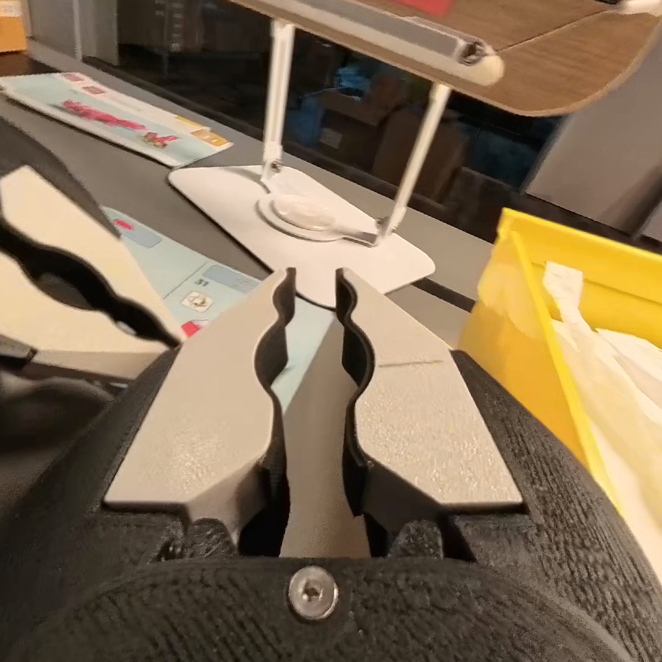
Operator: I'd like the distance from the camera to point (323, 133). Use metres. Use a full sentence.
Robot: Relative to the camera, point (323, 133) sits at a depth of 2.917 m.
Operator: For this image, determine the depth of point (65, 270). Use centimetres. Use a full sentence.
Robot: From the lens, point (65, 270) is about 14.7 cm away.
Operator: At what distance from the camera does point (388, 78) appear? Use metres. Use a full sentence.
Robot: The range from the camera to point (388, 78) is 2.794 m.
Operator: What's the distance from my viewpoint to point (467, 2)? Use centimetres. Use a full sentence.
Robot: From where the picture was taken, point (467, 2) is about 23.8 cm away.
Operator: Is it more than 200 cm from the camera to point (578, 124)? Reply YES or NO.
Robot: YES
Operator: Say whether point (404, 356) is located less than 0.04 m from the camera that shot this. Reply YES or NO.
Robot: NO
